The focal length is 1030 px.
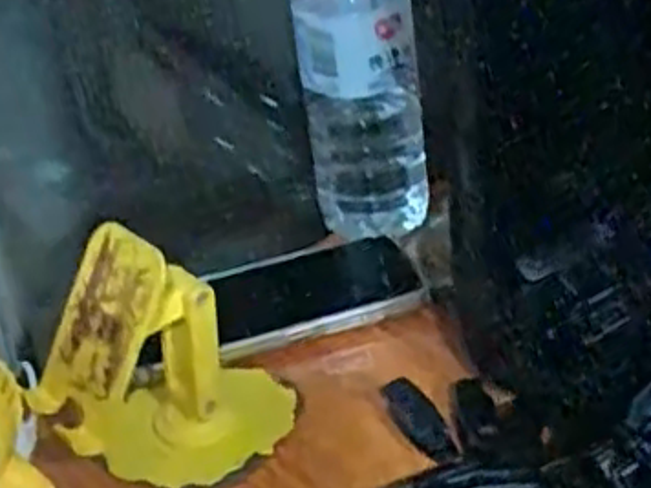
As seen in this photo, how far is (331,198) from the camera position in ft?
2.13

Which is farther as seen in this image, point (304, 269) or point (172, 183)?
point (172, 183)

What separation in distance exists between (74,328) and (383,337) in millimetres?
166

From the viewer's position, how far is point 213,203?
812mm

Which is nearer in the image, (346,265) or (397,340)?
(397,340)

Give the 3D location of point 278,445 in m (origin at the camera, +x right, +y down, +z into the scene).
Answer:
(-0.022, 0.095, 0.492)

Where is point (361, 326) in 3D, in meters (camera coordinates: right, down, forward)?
(0.019, 0.044, 0.554)

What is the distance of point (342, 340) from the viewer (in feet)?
1.80

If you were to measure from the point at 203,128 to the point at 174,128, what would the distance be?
0.101 feet

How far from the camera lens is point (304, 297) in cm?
64.4

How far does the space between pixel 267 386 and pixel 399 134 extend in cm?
18.1

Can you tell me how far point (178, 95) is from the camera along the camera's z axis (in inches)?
27.84

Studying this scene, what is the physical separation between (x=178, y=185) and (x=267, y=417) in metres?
0.35

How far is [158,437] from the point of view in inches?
19.73

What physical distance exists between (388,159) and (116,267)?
22.5 cm

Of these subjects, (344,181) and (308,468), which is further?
(344,181)

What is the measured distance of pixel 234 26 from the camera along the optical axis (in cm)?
66.4

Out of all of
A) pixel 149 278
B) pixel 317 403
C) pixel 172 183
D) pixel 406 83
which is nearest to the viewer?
pixel 149 278

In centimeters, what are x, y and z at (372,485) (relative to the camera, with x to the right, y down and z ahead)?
(2.1, 10.7, 46.0)

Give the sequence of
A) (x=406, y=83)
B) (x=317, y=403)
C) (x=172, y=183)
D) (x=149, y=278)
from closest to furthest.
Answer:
(x=149, y=278), (x=317, y=403), (x=406, y=83), (x=172, y=183)

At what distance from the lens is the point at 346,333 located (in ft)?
1.80

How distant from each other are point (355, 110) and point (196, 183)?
0.751 ft

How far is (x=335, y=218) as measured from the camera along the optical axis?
26.04 inches
